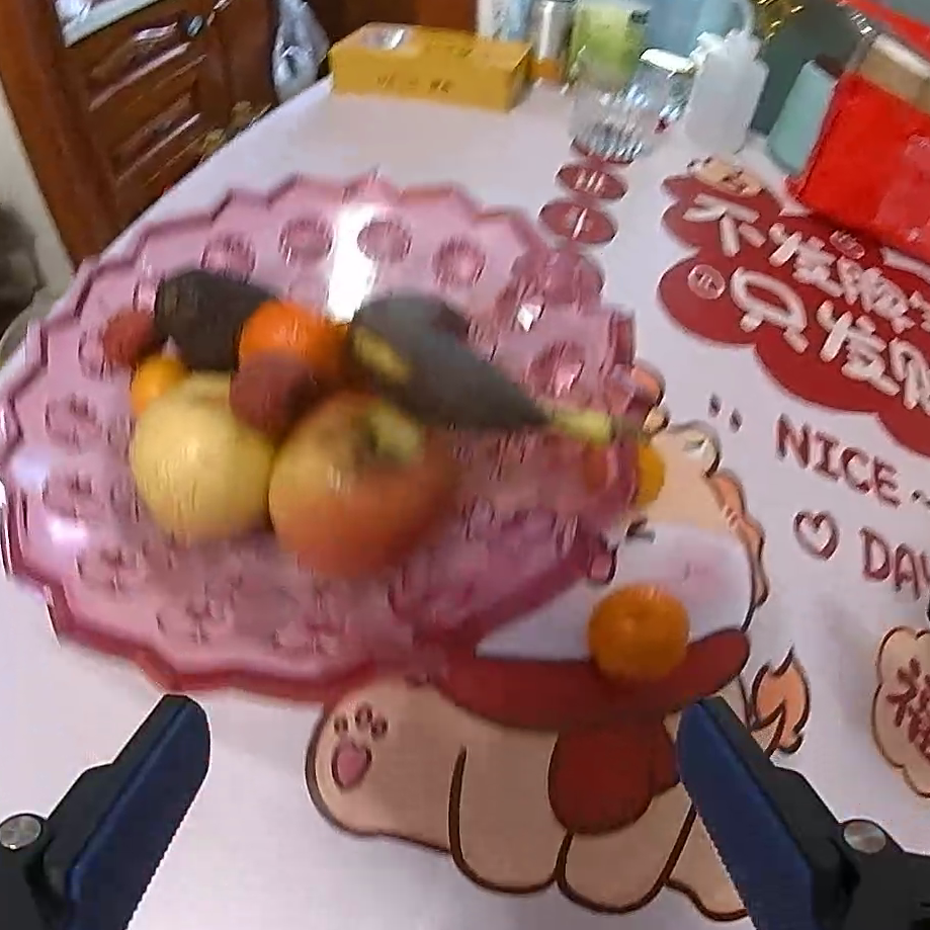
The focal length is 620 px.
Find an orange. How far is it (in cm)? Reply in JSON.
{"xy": [639, 631], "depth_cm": 22.5}
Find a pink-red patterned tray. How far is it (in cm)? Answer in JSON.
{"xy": [217, 613], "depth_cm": 21.3}
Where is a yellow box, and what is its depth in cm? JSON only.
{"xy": [379, 60], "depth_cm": 45.8}
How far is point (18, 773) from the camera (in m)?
0.212
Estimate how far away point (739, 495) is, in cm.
29.1
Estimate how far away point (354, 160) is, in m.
0.424
